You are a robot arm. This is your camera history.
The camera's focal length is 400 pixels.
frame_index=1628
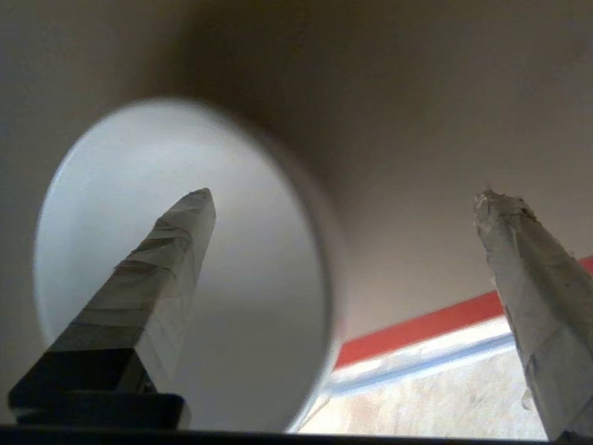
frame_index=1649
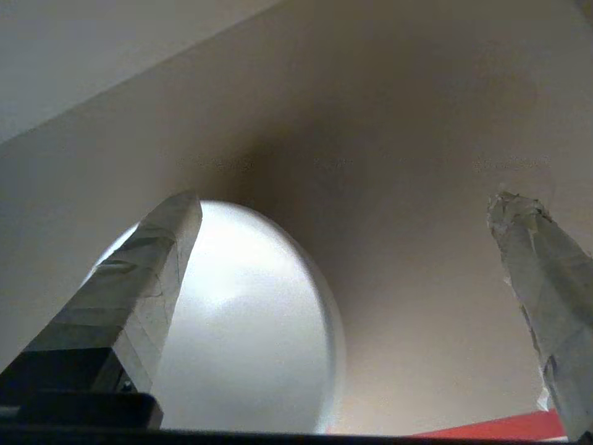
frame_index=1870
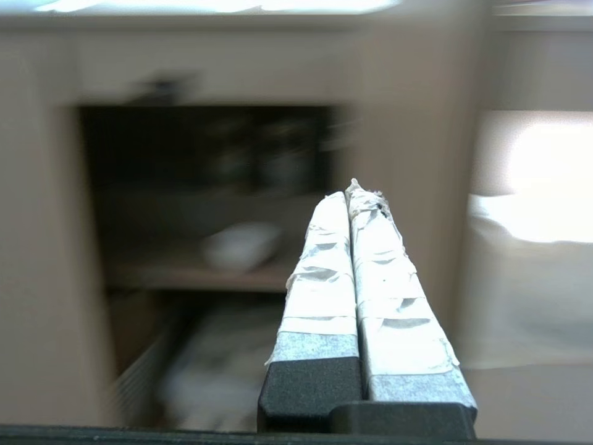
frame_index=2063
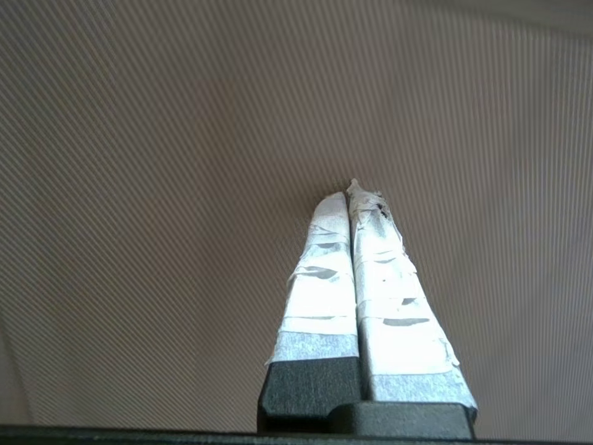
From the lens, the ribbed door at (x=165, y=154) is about 21.5 centimetres away.
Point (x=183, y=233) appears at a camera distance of 23.6 centimetres.
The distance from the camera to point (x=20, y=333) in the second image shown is 26.9 centimetres.
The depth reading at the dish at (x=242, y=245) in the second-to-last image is 83.6 centimetres.
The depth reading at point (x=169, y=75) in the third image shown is 55.4 centimetres.
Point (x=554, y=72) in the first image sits 13.3 centimetres from the camera.
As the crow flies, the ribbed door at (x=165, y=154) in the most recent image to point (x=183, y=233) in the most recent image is 4.8 centimetres.
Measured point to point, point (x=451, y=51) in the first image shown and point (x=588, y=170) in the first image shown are 6.5 centimetres apart.
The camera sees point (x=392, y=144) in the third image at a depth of 55.2 centimetres.
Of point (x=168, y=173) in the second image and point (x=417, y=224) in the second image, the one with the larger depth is point (x=168, y=173) in the second image.
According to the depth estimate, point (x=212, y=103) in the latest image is 20.3 centimetres from the camera.
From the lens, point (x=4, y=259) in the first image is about 27.1 centimetres away.
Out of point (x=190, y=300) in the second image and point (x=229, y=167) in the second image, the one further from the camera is point (x=229, y=167) in the second image.
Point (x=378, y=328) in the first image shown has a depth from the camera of 16.5 centimetres.
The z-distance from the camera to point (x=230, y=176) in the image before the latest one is 98.2 centimetres.
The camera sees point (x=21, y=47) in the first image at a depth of 25.6 centimetres.
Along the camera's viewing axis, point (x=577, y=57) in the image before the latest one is 50.1 centimetres out.
